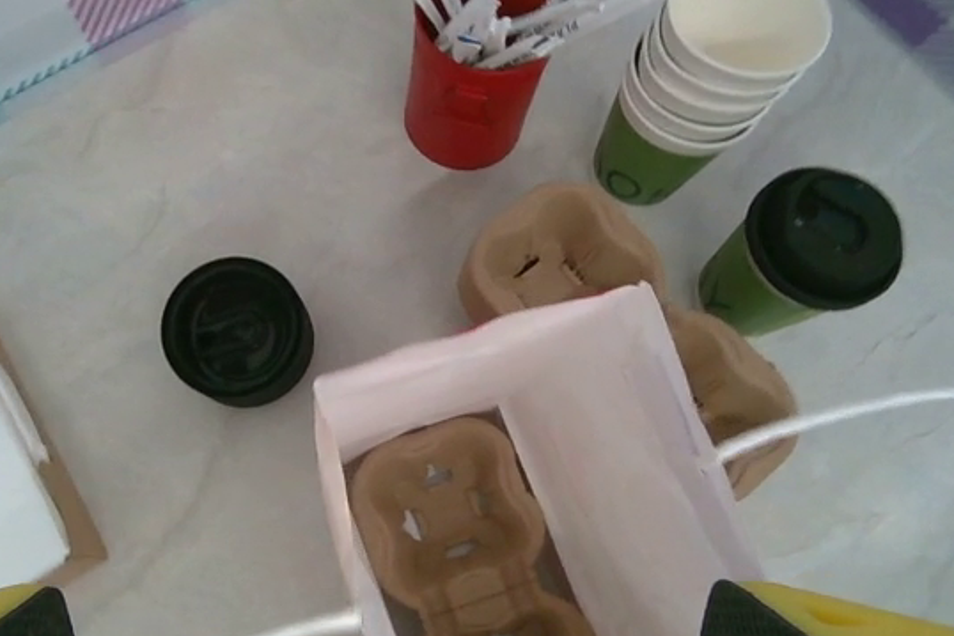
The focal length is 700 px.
Imagine someone sliding the black lid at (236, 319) over to the red straw cup. Right or left, in the image?

right

To be placed on the black lid, does the red straw cup have to go down or up in the frame?

down

